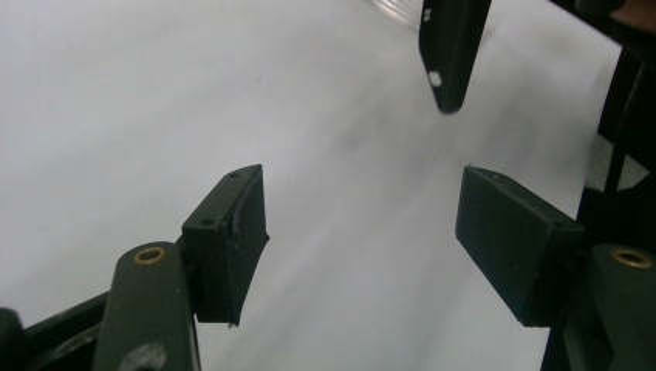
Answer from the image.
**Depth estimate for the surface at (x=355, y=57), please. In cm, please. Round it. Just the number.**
28

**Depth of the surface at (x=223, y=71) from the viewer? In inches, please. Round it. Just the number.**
9

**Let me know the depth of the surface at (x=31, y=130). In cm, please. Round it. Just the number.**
18

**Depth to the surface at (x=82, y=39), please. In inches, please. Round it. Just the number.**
9

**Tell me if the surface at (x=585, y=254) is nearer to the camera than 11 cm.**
Yep.

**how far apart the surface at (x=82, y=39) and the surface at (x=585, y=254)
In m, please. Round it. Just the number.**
0.29

